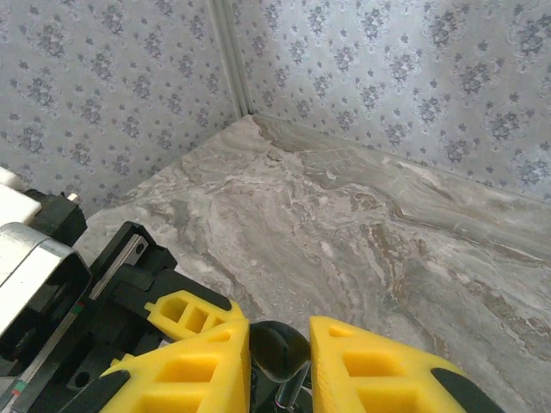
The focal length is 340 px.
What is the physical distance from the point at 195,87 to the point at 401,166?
0.506 m

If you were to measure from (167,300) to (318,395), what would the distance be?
0.106 meters

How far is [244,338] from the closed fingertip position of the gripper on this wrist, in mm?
17

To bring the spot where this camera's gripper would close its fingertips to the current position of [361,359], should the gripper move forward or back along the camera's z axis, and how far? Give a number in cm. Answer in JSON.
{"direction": "back", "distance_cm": 2.2}

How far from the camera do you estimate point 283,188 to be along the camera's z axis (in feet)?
2.095

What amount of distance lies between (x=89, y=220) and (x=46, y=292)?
0.631 m

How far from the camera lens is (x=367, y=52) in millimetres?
594

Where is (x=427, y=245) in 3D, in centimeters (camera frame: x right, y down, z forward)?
(22.1, 5.7, 49.0)

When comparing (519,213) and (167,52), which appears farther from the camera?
(167,52)

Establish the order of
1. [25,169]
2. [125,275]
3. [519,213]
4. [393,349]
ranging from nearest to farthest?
[393,349]
[125,275]
[519,213]
[25,169]

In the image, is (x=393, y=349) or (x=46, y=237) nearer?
(x=393, y=349)

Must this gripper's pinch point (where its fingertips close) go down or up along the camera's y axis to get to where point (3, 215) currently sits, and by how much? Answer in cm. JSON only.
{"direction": "up", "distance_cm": 3.2}

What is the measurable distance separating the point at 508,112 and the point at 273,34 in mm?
477

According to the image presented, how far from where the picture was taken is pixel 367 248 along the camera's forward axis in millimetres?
505

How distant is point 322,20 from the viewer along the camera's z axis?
24.35 inches

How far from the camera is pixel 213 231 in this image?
22.88 inches

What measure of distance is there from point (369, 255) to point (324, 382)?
1.473ft

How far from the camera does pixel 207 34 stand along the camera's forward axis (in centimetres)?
77.1

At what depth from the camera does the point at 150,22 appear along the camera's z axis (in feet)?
2.195

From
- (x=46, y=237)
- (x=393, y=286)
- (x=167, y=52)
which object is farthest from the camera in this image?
(x=167, y=52)

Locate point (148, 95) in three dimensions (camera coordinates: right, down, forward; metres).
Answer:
(-0.277, -0.240, 0.723)

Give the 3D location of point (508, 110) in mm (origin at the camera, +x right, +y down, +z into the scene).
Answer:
(344, -143, 494)

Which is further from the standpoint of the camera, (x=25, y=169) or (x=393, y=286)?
(x=25, y=169)

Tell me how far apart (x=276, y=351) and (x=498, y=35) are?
0.539 meters

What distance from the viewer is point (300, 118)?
81.1 cm

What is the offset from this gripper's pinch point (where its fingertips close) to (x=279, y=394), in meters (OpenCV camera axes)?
(0.000, 0.042, 0.045)

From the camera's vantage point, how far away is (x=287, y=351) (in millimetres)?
95
